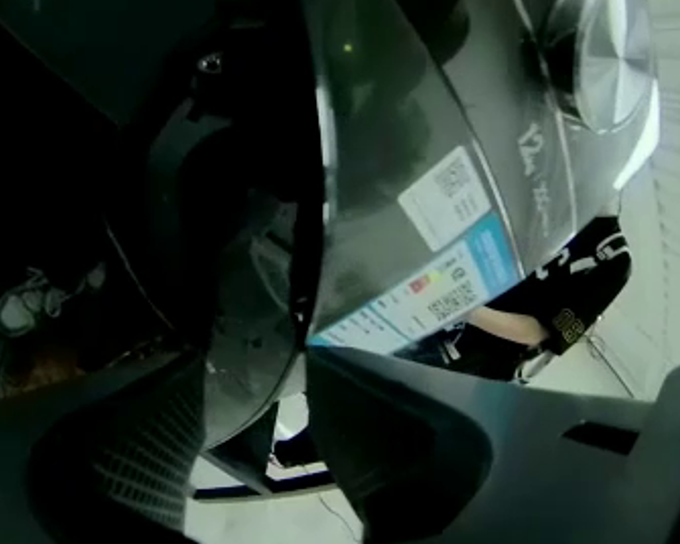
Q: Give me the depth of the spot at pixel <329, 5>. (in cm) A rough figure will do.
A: 7cm
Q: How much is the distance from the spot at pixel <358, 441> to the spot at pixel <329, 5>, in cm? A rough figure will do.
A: 12cm
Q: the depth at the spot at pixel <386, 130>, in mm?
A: 102mm
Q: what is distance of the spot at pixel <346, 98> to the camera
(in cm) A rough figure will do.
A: 9cm
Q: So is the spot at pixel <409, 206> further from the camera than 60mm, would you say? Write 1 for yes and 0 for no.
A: 1
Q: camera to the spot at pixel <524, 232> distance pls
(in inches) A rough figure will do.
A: 6in
